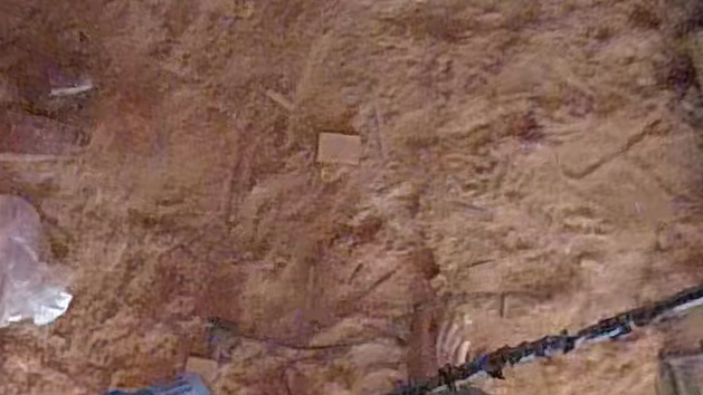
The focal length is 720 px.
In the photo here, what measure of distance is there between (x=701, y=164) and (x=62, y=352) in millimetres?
1142

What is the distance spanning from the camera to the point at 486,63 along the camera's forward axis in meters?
1.27

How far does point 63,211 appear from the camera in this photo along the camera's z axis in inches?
45.69

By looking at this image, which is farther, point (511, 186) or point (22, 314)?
point (511, 186)

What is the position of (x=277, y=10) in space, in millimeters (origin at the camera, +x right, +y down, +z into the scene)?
(-125, -316, 1229)

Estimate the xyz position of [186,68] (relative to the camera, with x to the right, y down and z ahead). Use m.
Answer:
(-0.278, -0.216, 1.211)

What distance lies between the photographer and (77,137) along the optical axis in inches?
46.14

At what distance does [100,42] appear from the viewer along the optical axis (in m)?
1.19

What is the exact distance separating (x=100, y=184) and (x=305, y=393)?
1.609ft

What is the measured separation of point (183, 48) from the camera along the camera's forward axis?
1.21 m

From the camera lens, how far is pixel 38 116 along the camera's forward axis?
1157 millimetres

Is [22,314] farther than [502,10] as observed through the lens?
No

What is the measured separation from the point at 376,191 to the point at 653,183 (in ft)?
1.64

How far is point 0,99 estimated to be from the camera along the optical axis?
1.15 m

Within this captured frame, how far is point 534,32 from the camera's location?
128.9cm

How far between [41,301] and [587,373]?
914 mm

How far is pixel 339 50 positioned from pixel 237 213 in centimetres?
32.9

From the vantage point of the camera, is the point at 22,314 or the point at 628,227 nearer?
the point at 22,314

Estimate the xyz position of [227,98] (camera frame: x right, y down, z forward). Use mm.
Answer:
(-209, -166, 1218)

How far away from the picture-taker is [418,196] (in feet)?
4.08

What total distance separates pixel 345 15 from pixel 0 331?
2.493ft
